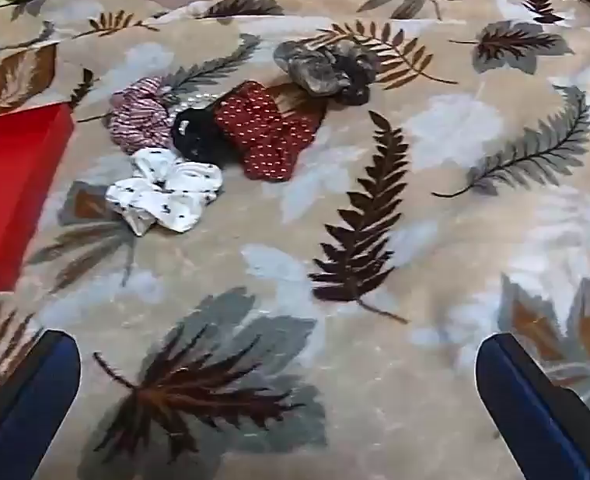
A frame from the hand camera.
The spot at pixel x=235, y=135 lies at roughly 0.392 m from the camera.
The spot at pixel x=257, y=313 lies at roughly 0.316 m from the camera.
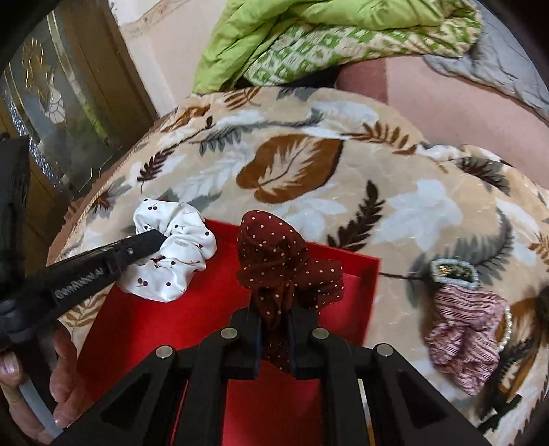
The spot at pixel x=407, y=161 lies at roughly 0.204 m from the camera.
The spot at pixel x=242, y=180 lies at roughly 0.285 m from the camera.
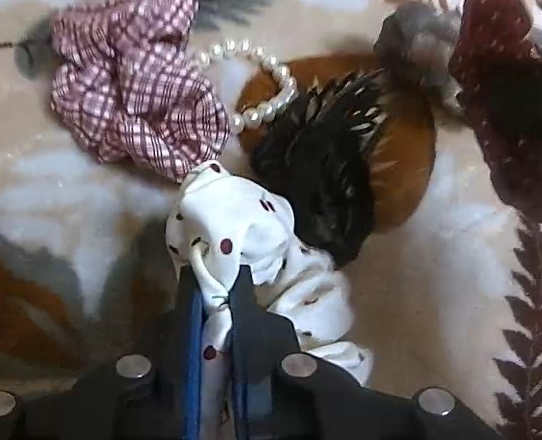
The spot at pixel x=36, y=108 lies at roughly 0.181 m from the camera.
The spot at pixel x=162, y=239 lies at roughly 0.171 m from the camera.
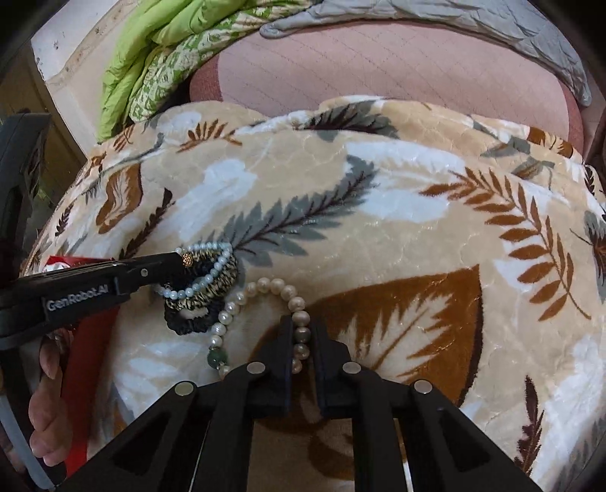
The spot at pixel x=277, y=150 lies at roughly 0.222 m from the camera.
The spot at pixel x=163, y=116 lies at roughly 0.308 m from the camera.
